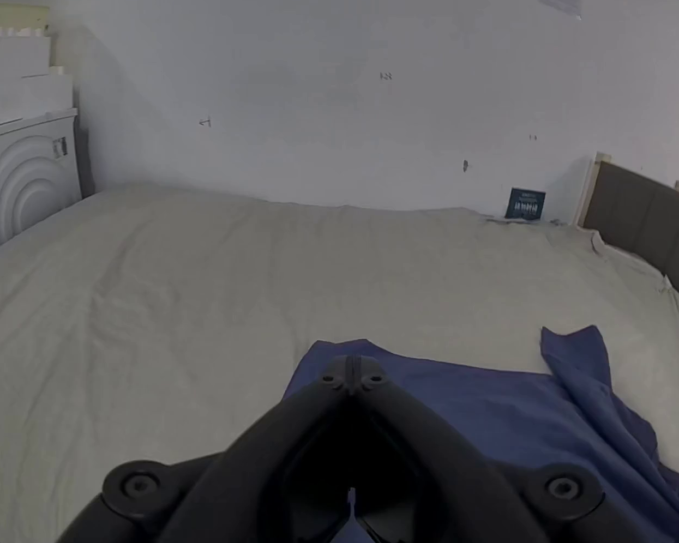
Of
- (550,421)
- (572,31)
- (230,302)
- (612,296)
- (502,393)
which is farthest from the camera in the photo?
(572,31)

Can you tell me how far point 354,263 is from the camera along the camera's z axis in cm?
69.9

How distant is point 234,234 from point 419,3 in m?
0.961

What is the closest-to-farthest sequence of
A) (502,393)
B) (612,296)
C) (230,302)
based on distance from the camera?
1. (502,393)
2. (230,302)
3. (612,296)

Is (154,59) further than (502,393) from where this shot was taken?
Yes

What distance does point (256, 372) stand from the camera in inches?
16.30

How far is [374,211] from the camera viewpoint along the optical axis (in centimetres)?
101.8

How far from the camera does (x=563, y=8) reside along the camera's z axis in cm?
66.7

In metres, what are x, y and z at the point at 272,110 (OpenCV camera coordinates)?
(-0.239, -0.550, 0.959)

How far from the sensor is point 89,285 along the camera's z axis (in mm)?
499

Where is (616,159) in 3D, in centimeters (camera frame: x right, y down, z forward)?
(126.7, -45.9, 96.6)

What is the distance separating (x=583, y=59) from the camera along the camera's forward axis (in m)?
0.765

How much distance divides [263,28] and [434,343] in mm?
1075

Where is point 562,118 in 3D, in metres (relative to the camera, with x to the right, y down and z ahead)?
(0.889, -0.577, 0.909)

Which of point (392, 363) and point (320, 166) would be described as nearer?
point (392, 363)

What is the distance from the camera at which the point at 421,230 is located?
900 mm

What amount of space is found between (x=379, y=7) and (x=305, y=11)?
25.1 cm

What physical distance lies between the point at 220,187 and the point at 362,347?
2.994ft

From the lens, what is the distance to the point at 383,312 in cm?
55.3

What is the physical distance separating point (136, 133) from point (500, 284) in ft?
4.499

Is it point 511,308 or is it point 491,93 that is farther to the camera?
point 491,93

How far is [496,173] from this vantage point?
104.4cm

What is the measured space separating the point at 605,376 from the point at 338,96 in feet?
3.486
